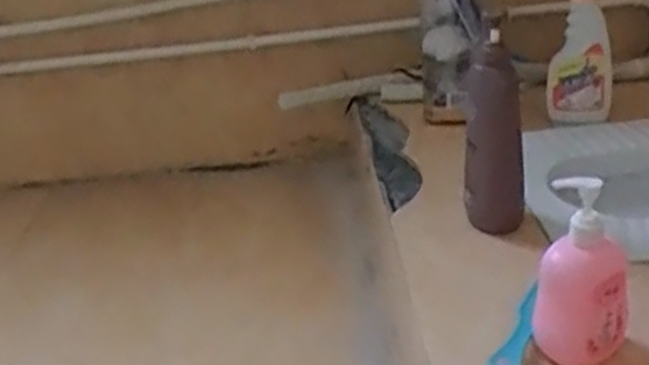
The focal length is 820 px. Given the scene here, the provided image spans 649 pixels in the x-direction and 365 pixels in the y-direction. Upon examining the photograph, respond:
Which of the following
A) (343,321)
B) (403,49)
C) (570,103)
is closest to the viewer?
(343,321)

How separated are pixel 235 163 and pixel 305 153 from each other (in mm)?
143

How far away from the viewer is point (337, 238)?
136.1cm

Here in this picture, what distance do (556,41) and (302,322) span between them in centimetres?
60.8

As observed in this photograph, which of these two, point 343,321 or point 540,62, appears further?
point 540,62

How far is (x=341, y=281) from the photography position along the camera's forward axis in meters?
1.259

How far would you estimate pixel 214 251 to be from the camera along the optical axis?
1.409m

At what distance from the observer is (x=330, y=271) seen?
4.265 feet

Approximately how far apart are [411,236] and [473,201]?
0.091 metres

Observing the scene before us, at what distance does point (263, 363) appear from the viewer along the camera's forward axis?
1138 mm

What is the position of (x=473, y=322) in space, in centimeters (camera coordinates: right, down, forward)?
(17.2, 16.1, 95.3)

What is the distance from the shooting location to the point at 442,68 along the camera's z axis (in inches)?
51.66

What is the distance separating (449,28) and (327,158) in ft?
1.445

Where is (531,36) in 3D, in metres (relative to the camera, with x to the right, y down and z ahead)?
(0.334, -0.235, 1.319)

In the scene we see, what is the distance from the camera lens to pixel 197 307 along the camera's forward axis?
1.287 m

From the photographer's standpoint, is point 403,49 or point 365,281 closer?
point 365,281

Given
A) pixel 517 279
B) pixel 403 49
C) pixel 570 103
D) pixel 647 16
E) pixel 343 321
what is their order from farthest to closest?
1. pixel 403 49
2. pixel 647 16
3. pixel 570 103
4. pixel 343 321
5. pixel 517 279

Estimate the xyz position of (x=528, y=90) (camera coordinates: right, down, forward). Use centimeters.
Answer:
(34.5, -15.6, 138.6)

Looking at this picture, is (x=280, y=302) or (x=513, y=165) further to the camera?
(x=280, y=302)

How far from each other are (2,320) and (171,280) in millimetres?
261

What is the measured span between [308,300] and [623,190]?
0.493 meters

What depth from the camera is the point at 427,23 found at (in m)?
1.317

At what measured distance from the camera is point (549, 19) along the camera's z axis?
1.315m
